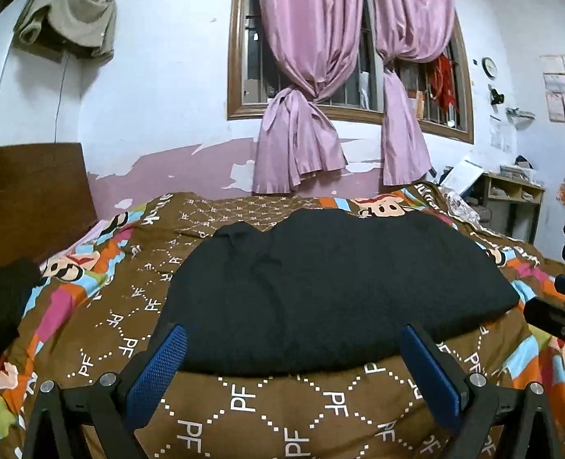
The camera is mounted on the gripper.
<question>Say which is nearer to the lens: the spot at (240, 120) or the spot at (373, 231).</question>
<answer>The spot at (373, 231)</answer>
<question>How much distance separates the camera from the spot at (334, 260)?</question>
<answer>Approx. 313 mm</answer>
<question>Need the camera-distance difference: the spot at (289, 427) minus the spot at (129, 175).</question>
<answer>Approx. -907 mm</answer>
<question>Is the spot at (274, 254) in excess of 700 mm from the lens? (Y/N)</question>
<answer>N</answer>
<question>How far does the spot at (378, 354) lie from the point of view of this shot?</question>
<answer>Approx. 242 mm</answer>
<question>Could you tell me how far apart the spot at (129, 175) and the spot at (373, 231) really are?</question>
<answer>Approx. 1207 mm</answer>
